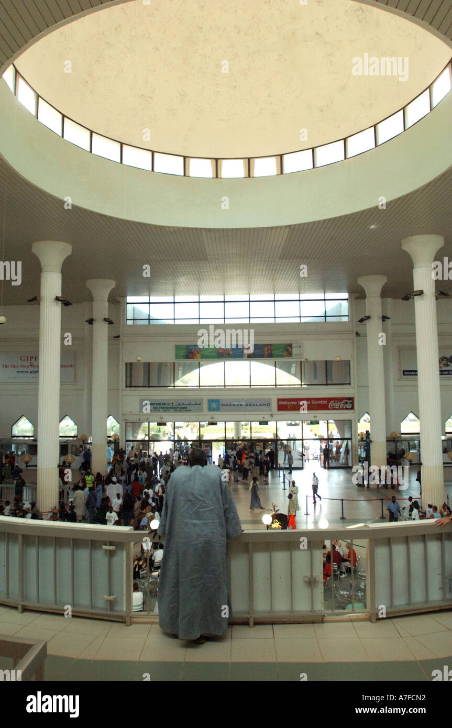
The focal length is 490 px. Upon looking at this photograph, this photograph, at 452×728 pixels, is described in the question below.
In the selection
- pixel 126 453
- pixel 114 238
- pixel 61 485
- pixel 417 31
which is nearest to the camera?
pixel 417 31

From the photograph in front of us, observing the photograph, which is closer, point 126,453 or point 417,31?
point 417,31

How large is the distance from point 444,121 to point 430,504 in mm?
10426

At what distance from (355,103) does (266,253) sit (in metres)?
5.71

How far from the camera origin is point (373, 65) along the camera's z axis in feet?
47.6

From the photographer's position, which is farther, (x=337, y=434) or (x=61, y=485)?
(x=337, y=434)

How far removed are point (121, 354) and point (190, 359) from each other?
156 inches

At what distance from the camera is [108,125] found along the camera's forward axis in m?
15.3

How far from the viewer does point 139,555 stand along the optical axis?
29.3ft

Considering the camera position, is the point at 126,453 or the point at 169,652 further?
the point at 126,453

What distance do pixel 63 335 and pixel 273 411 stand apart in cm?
1293

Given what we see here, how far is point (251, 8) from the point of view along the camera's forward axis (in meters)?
14.8

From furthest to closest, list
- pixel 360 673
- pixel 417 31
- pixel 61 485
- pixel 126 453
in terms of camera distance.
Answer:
pixel 126 453 > pixel 61 485 > pixel 417 31 > pixel 360 673

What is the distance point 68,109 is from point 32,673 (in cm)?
1543

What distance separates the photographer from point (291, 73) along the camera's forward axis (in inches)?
623

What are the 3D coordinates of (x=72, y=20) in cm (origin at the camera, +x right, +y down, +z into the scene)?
(-230, -516, 732)

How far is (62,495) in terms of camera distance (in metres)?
18.2

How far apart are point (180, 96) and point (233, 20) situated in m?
2.71

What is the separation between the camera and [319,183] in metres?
15.2

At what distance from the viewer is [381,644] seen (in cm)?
356

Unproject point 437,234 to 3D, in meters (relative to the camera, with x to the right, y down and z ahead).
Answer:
(7.20, -4.41, 16.66)

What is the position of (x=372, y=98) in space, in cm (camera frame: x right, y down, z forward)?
(450, -815, 1497)

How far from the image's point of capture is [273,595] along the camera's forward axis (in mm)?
3932
